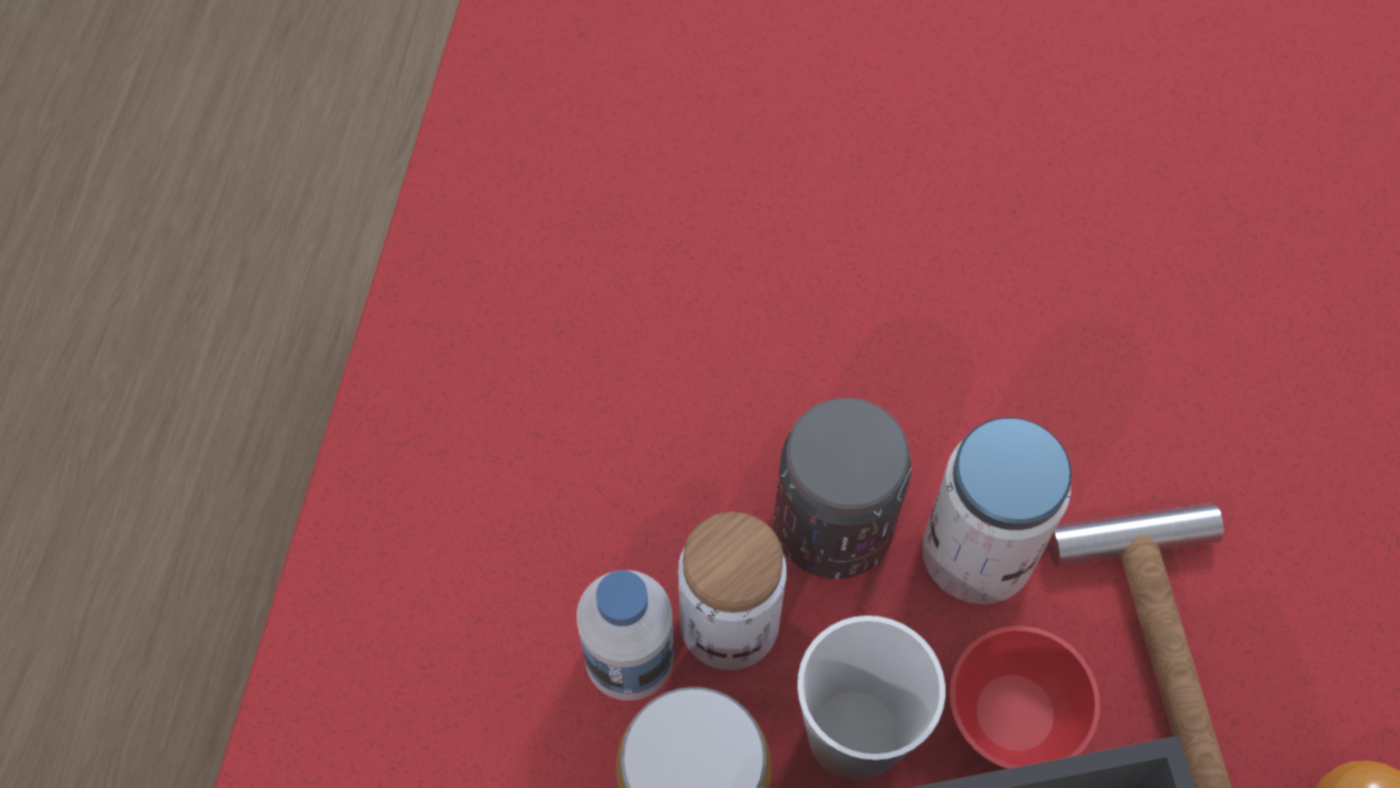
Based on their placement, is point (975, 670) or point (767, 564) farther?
point (975, 670)

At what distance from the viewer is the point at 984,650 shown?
1.009 meters

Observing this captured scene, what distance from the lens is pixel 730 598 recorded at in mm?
920

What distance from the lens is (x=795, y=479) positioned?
95.9 centimetres

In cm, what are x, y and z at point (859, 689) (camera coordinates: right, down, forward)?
(10.1, 18.7, 101.3)

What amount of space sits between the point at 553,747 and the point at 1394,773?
0.506m

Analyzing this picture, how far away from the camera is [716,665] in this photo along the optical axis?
101.7cm

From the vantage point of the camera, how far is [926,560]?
1.047 meters

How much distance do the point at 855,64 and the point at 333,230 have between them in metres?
1.020

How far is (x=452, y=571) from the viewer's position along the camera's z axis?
1057 mm

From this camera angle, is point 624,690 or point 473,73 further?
point 473,73

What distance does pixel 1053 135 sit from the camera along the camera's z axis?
1.215 meters

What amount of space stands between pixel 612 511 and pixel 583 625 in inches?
5.54

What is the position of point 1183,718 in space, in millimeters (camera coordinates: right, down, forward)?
(299, 201, 989)

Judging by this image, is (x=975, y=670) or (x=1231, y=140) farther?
(x=1231, y=140)

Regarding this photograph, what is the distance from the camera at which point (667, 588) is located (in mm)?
1052

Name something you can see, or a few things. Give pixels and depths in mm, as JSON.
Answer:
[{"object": "bowl", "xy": [1023, 697], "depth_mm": 1015}, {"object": "bottle", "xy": [626, 634], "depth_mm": 934}]

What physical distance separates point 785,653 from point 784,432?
0.518 feet
